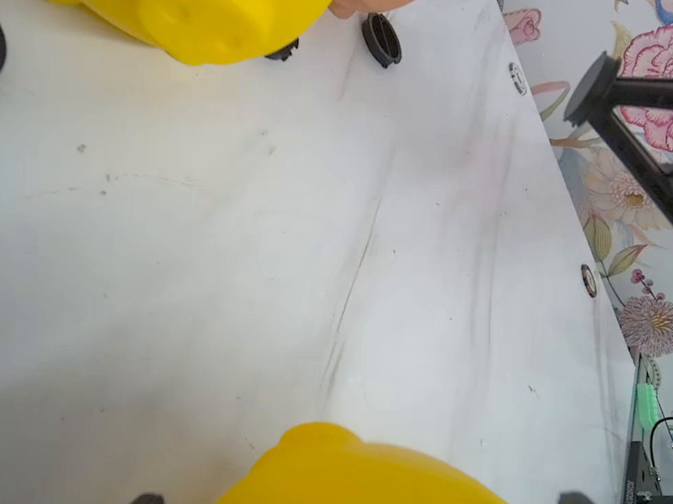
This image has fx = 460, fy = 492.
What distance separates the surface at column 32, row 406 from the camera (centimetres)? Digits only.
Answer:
11.8
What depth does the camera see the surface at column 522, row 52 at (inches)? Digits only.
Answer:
26.3
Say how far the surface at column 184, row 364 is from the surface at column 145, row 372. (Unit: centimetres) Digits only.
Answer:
1.2
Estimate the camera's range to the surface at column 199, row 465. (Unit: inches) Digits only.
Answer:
5.6
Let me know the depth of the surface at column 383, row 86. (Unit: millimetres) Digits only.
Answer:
303
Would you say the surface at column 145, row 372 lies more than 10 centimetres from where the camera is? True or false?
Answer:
True.
